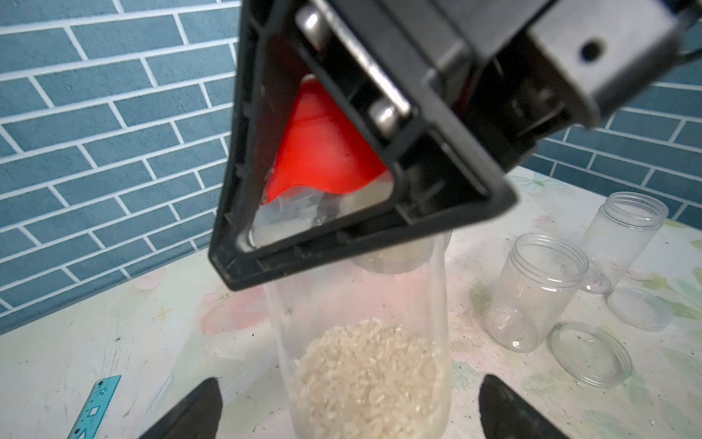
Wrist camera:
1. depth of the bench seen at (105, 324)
Its depth is about 39 centimeters.
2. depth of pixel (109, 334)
Its depth is about 37 centimeters.
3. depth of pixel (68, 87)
Its depth is about 33 centimeters.
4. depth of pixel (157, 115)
Its depth is about 40 centimeters.
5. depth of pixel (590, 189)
Its depth is about 58 centimeters.
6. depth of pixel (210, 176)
Its depth is about 49 centimeters.
